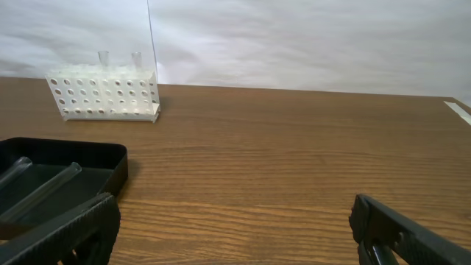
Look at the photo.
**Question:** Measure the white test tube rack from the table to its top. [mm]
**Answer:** 92

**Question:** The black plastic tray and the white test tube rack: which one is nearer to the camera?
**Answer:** black plastic tray

